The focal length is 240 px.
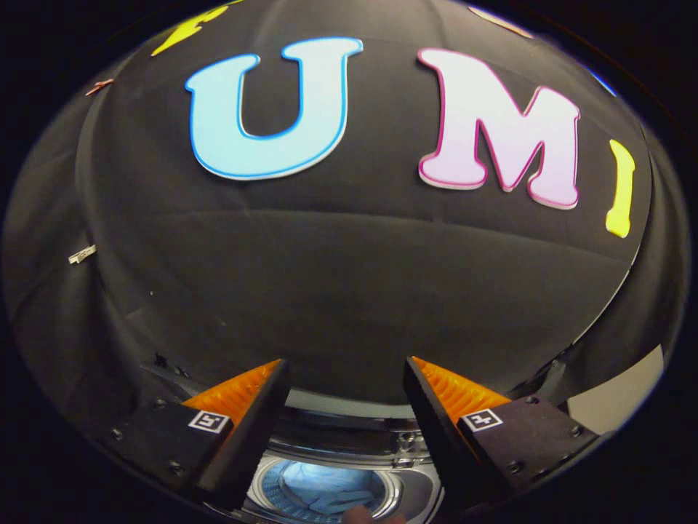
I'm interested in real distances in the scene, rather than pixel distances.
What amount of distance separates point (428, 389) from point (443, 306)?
367mm

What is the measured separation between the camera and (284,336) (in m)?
0.523

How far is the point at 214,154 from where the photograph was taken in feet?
1.109

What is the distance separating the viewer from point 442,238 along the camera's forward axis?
1.238 ft

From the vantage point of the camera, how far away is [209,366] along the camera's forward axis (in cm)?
68.2

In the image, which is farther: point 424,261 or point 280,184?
point 424,261

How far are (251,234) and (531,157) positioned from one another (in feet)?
1.759

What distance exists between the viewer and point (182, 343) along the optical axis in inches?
25.00

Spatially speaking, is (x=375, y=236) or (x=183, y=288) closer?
(x=375, y=236)

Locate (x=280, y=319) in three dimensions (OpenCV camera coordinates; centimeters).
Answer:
(-15.2, 14.3, 49.7)

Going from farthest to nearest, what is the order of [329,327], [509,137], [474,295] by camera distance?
[329,327], [474,295], [509,137]

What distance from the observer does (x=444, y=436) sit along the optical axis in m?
0.064

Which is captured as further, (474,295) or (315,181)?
(474,295)

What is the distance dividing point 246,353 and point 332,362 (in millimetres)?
254

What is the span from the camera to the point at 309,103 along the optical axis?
0.964 feet

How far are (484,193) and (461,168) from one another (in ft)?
0.207

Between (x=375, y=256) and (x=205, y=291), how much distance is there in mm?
403

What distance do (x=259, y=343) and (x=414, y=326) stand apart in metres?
0.387

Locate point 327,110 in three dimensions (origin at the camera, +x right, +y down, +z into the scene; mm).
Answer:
(-34, -271, 299)

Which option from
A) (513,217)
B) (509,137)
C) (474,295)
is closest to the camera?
(509,137)

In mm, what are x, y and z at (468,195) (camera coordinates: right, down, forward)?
(194, -127, 341)

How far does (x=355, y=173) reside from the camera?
13.63 inches

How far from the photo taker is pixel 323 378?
0.602 meters
